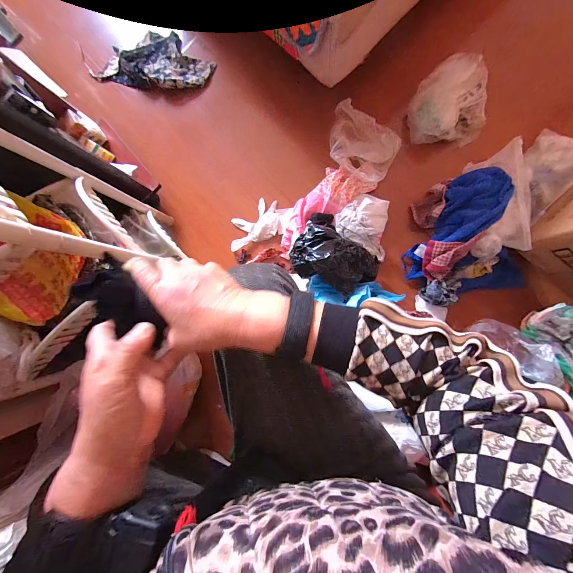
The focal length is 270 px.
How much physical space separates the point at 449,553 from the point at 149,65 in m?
1.144

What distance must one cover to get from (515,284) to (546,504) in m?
0.715

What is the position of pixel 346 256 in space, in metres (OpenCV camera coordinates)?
(0.130, -0.064, 0.587)

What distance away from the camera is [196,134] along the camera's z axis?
32.12 inches

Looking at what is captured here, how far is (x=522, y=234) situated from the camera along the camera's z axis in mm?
626

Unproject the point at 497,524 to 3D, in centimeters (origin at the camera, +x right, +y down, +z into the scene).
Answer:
(11.3, 12.7, 14.5)

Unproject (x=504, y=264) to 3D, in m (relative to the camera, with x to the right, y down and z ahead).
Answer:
(0.545, -0.055, 0.677)

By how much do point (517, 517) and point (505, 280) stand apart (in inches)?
27.95

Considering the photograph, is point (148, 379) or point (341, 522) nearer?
point (341, 522)

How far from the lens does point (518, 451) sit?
162mm

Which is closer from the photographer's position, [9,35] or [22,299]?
[22,299]

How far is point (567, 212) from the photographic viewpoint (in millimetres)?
576

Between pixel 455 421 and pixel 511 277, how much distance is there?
2.186 ft

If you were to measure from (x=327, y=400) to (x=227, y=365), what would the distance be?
14.4 centimetres

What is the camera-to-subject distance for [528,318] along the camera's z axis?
62.0cm

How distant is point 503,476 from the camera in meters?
0.158

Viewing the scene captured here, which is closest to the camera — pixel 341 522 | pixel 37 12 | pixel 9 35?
pixel 341 522

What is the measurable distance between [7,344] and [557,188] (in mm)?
1187

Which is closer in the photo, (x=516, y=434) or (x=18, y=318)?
(x=516, y=434)

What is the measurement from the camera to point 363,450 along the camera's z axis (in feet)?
1.125

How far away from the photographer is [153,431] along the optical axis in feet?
0.796

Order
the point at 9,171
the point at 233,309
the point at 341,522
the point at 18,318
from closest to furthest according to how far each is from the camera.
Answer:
the point at 341,522 < the point at 233,309 < the point at 18,318 < the point at 9,171

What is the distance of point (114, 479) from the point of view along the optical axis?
0.698 feet
